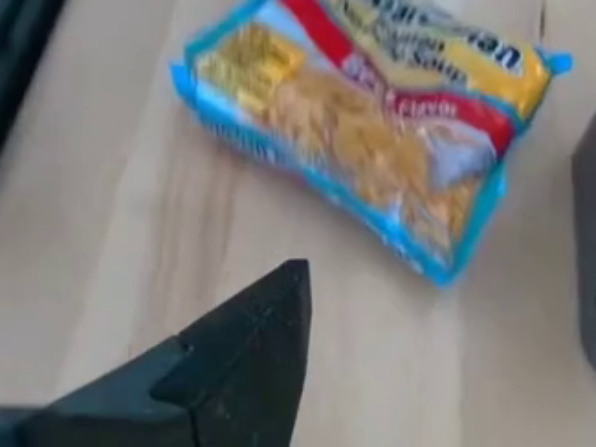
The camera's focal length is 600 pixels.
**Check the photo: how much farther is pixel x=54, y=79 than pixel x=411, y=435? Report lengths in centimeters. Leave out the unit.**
6.2

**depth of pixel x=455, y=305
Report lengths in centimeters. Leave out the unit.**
22.6

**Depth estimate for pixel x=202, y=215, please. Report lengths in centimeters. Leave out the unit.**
24.1

